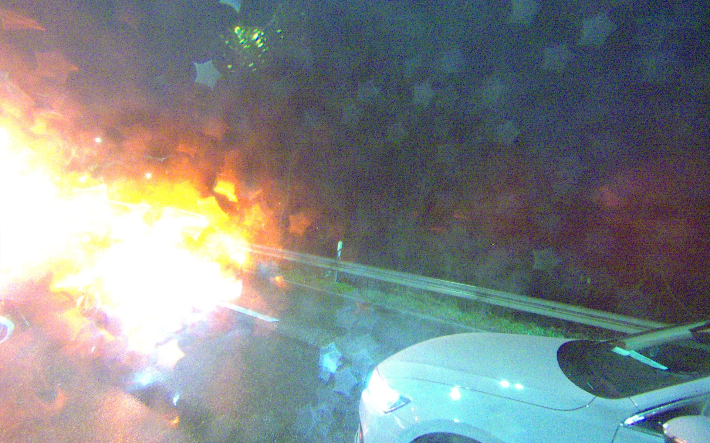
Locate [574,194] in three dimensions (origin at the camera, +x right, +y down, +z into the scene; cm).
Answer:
(1400, -230, 2346)

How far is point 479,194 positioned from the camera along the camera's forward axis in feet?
47.9

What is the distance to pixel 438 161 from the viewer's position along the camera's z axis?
1311 centimetres

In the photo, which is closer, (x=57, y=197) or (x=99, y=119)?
(x=57, y=197)

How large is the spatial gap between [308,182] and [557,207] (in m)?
16.9

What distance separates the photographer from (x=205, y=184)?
23338 mm

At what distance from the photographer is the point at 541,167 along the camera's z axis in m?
13.6

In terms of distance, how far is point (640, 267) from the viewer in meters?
12.0

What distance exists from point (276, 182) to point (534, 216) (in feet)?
61.7

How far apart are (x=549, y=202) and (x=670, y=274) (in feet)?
46.6

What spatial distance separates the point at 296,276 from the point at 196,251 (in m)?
5.78

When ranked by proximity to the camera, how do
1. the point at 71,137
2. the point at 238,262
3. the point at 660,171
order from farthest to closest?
the point at 71,137, the point at 660,171, the point at 238,262

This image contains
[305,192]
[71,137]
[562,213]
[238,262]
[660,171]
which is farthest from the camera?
[71,137]

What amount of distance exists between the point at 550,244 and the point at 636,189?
12.9 metres

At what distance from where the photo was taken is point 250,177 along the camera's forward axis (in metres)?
17.0

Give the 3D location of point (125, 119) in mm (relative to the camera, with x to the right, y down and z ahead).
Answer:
(-21431, -10022, 33842)

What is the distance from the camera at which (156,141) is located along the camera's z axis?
112 ft

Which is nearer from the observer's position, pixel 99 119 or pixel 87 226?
pixel 87 226

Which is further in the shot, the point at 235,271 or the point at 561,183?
the point at 561,183

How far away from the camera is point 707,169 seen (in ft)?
34.5

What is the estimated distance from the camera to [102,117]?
132 feet

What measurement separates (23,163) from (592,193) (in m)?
46.4

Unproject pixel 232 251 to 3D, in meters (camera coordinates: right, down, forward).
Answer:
(-1.71, 0.27, 5.04)
